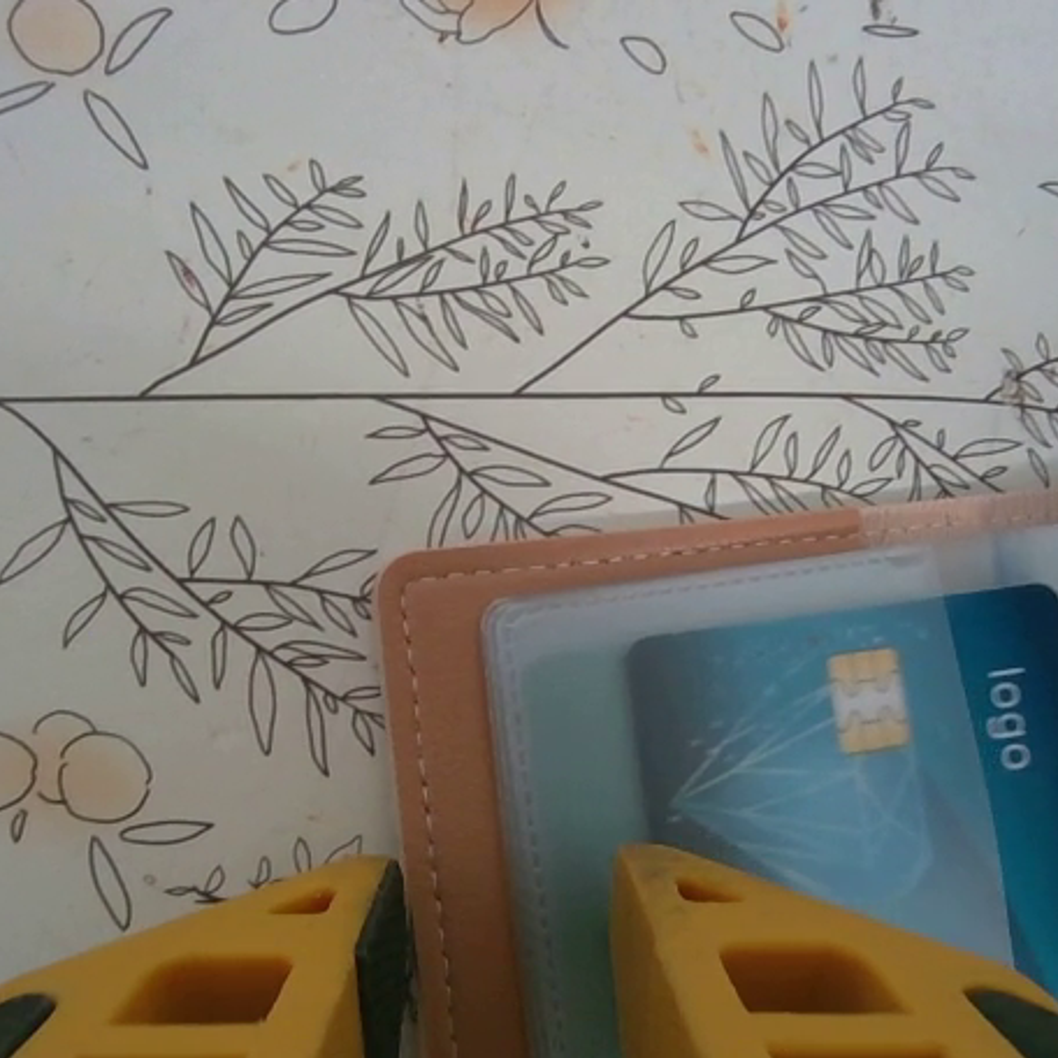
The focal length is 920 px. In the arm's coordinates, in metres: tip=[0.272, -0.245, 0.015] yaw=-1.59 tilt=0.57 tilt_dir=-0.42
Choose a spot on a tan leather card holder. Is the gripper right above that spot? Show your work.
Tan leather card holder: at (451, 766)
Spot straight below the gripper: (499, 890)
Error right in the picture ≈ -0.005 m
Error up in the picture ≈ 0.013 m
Picture right, in the arm's axes = (cos(yaw), sin(yaw)) = (cos(-1.59), sin(-1.59)) = (-0.019, -1.000)
Picture up, in the arm's axes = (-sin(yaw), cos(yaw)) = (1.000, -0.019)
Move = error right × picture right + error up × picture up = -0.005 × (-0.019, -1.000) + 0.013 × (1.000, -0.019) = (0.013, 0.005) m
Target = tip + move = (0.272, -0.245) + (0.013, 0.005) = (0.285, -0.240) m
Length of the move = √(0.013² + 0.005²) = 0.014 m
Lined up (within 0.02 m)? 0.014 < 0.02, so yes
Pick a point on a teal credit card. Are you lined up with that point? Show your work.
Teal credit card: at (868, 766)
Spot straight below the gripper: (499, 890)
Error right in the picture ≈ 0.042 m
Error up in the picture ≈ 0.011 m
Picture right, in the arm's axes = (cos(yaw), sin(yaw)) = (cos(-1.59), sin(-1.59)) = (-0.019, -1.000)
Picture up, in the arm's axes = (-sin(yaw), cos(yaw)) = (1.000, -0.019)
Move = error right × picture right + error up × picture up = 0.042 × (-0.019, -1.000) + 0.011 × (1.000, -0.019) = (0.010, -0.042) m
Target = tip + move = (0.272, -0.245) + (0.010, -0.042) = (0.282, -0.287) m
Length of the move = √(0.010² + (-0.042)²) = 0.043 m
Lined up (within 0.02 m)? 0.043 ≥ 0.02, so no
